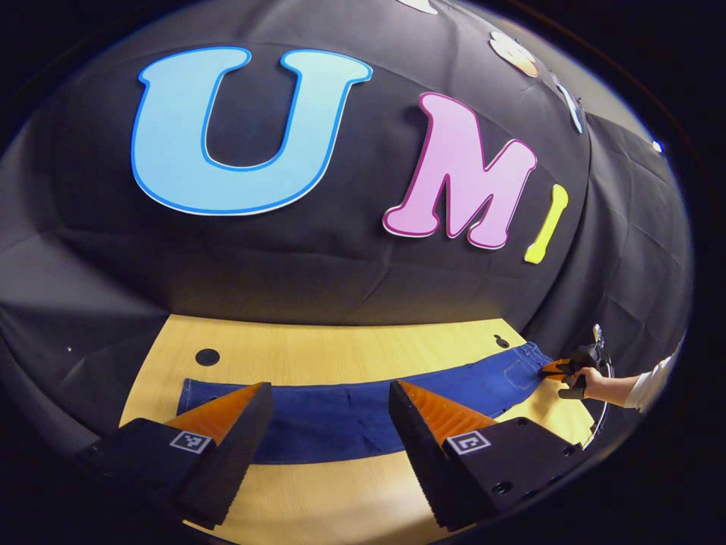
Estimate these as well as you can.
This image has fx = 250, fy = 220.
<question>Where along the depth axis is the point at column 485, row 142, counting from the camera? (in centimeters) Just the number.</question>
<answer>32.9</answer>
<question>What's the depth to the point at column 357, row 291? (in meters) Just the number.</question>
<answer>0.464</answer>
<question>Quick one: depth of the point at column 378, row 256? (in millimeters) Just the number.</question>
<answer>416</answer>
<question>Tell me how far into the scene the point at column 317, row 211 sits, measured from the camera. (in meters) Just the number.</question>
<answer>0.326</answer>
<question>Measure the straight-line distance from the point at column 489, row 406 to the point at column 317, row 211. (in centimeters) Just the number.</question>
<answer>56.0</answer>
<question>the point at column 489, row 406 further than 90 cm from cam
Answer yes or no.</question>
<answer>No.</answer>
